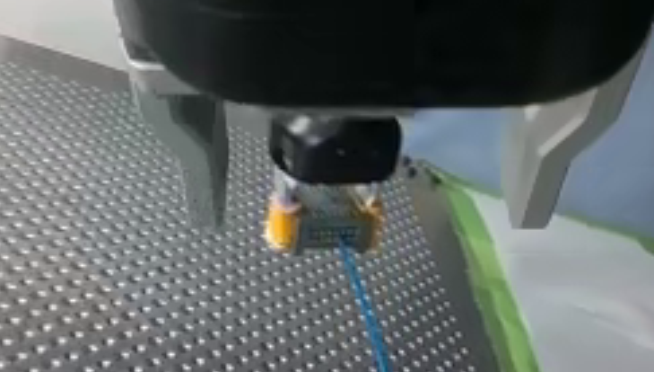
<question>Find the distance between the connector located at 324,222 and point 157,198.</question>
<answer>From the connector located at 324,222 to point 157,198 it is 10.8 inches.</answer>
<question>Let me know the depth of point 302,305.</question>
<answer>Seen from the camera, point 302,305 lies at a depth of 25.3 inches.</answer>
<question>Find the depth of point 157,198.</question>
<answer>The camera is separated from point 157,198 by 27.4 inches.</answer>
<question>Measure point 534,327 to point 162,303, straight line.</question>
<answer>As the crow flies, point 534,327 to point 162,303 is 13.8 inches.</answer>
